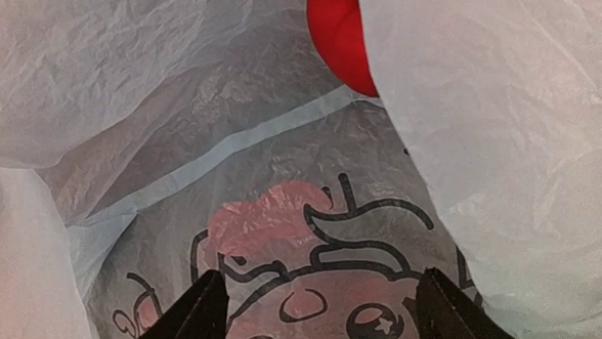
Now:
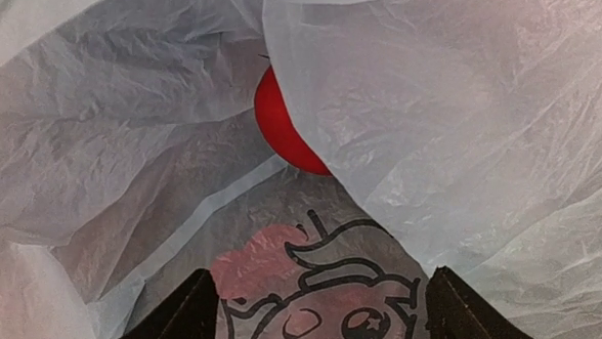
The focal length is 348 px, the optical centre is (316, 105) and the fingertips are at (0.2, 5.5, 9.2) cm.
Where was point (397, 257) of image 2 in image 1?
[428, 254]
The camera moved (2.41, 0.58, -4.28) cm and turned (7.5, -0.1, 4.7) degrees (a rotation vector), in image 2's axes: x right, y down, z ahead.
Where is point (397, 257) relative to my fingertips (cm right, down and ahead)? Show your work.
In image 1: (428, 254)
Lens distortion: too large to triangulate
Depth by eye ≈ 17.6 cm
Right of the camera ≈ 4.5 cm
Down from the camera ≈ 8.4 cm
From the fingertips = (right, down, depth) - fingertips = (4.5, 8.4, 17.6) - (0.2, 5.5, 9.2) = (4.3, 2.9, 8.4) cm
Is that point where the fingertips would close? no
